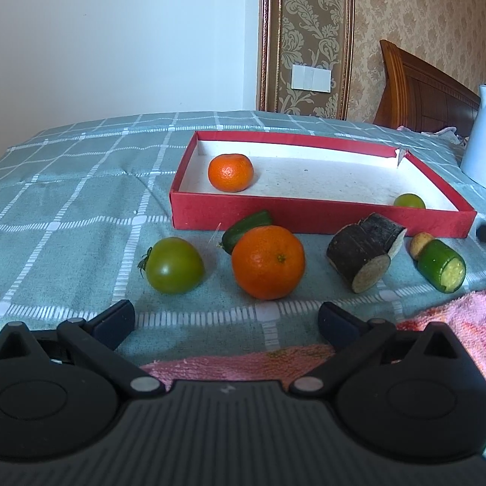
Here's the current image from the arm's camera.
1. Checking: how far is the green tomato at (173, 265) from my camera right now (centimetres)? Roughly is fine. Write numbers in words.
Fifteen centimetres
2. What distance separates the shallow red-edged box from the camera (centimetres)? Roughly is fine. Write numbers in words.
Thirty centimetres
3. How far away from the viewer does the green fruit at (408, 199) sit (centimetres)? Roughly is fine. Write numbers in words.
Twenty-two centimetres
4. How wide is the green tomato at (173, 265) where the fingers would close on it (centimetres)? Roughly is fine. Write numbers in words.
Three centimetres
